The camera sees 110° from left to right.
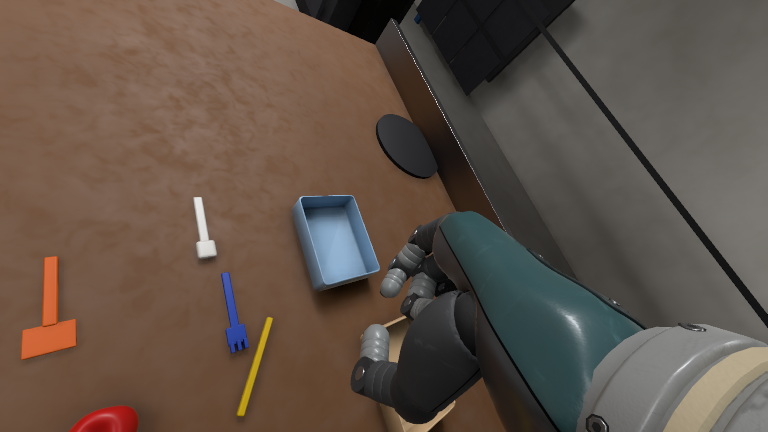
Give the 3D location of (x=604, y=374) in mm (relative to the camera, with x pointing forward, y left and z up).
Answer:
(57, -46, -33)

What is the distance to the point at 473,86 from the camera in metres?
3.927

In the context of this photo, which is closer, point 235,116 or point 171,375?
point 171,375

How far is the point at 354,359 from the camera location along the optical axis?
0.493 m

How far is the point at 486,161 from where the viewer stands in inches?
142.92

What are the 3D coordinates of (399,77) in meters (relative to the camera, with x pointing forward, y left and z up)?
(1.062, -0.060, 0.541)

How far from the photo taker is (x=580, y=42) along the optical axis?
3.346 meters

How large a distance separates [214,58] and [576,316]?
0.812 metres

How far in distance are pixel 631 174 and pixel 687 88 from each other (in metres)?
0.914

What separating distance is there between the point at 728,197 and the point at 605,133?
1215 mm

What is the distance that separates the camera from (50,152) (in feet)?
1.260

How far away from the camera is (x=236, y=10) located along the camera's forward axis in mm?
750

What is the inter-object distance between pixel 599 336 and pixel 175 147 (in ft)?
2.020

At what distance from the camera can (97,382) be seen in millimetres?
313

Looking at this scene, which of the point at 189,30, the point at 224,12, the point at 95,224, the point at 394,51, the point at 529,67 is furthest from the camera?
the point at 529,67

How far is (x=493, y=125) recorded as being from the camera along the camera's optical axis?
423.7 cm

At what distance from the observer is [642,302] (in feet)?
10.162

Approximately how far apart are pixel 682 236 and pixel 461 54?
3472mm

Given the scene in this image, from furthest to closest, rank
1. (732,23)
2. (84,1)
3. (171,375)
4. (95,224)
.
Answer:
(732,23)
(84,1)
(95,224)
(171,375)

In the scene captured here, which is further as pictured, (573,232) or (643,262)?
(573,232)

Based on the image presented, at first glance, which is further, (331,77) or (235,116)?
(331,77)

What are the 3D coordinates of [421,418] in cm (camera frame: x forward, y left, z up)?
(10.6, -1.5, -7.9)

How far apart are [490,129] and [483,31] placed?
4.372 feet
